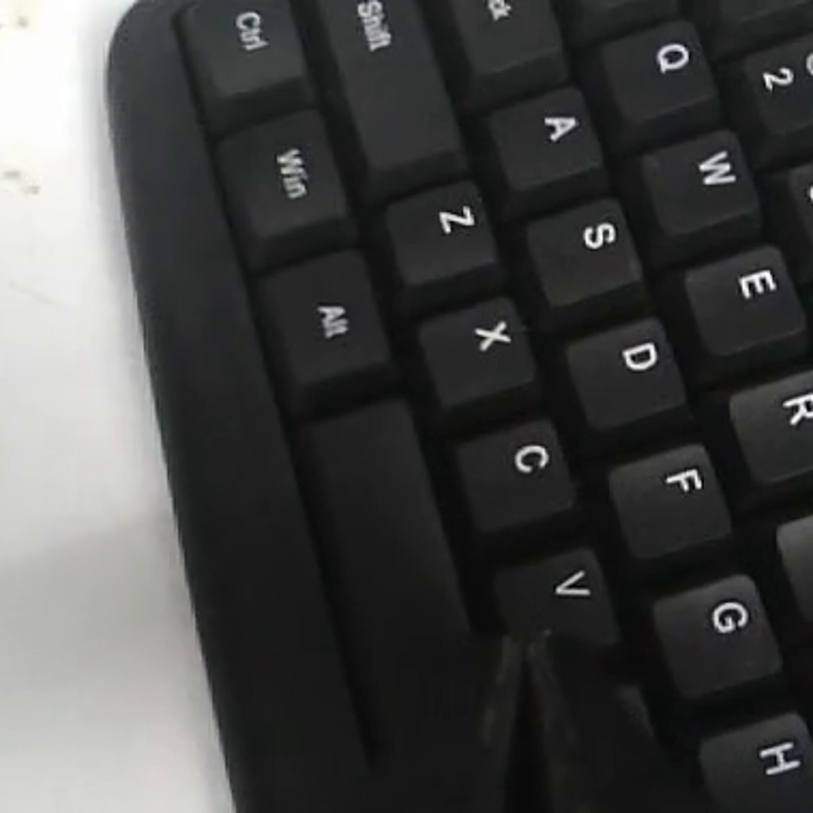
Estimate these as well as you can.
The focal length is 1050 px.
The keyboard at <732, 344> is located 0.066 meters from the end effector's fingertips.
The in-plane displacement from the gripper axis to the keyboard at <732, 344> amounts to 0.030 meters to the right and 0.039 meters up.
